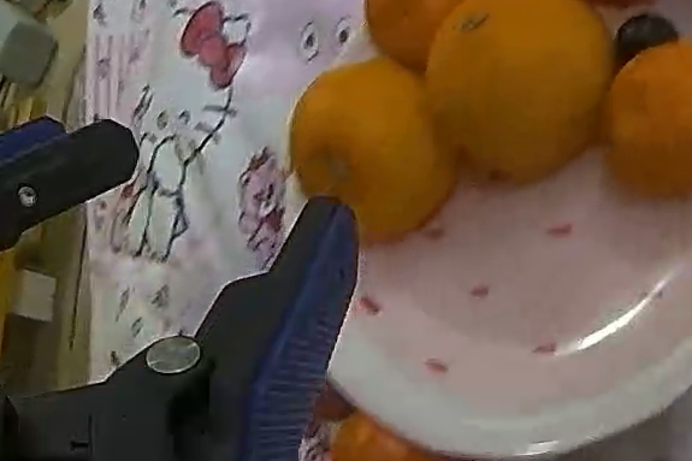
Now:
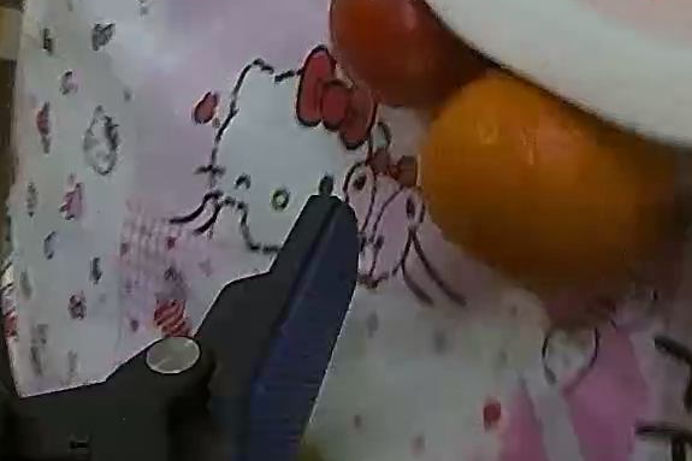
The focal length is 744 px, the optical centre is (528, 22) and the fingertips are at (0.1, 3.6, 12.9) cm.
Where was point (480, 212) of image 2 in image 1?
out of view
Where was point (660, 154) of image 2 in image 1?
[446, 453]
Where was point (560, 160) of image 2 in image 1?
[392, 456]
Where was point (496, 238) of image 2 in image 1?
out of view
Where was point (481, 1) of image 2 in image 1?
[354, 378]
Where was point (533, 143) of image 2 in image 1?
[379, 448]
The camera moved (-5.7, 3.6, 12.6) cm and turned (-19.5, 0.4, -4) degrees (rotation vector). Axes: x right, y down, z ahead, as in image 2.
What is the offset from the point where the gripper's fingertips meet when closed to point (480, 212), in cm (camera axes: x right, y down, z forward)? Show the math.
In image 1: out of view, so can't triangulate
Depth ~ 11.4 cm
Right of the camera = (x - centre x) * depth / focal length = (480 - 528) * 11.4 / 744 = -0.7 cm
Down from the camera = (y - centre y) * depth / focal length = (212 - 22) * 11.4 / 744 = 2.9 cm
Offset = (right, down, depth) - fingertips = (-0.7, 2.9, 11.4) - (0.1, 3.6, 12.9) = (-0.8, -0.7, -1.5) cm
Would closing now pinch that exact spot? maybe
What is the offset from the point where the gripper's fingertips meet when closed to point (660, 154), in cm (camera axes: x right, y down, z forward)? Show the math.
In image 1: (446, 453)
Lens distortion: too large to triangulate
Depth ~ 11.8 cm
Right of the camera = (x - centre x) * depth / focal length = (660 - 528) * 11.8 / 744 = 2.1 cm
Down from the camera = (y - centre y) * depth / focal length = (154 - 22) * 11.8 / 744 = 2.1 cm
Offset = (right, down, depth) - fingertips = (2.1, 2.1, 11.8) - (0.1, 3.6, 12.9) = (2.0, -1.5, -1.1) cm
Would closing now pinch that exact spot? maybe
